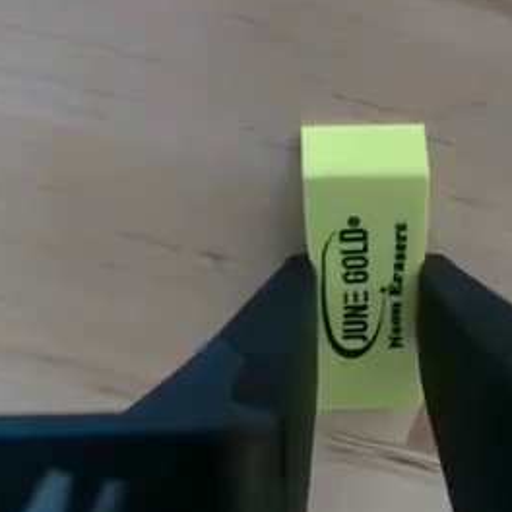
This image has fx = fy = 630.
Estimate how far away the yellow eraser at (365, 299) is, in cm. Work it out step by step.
Actual span ≈ 4.5 cm
Endpoints: (365, 125), (365, 410)
Span in pixels = 410 − 125 = 285 px
Distance = focal length × actual span / span in pixels = 630 × 4.5 / 285 = 9.9 cm
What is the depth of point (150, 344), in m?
0.108
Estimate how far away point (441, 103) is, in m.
0.095
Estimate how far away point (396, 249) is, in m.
0.092
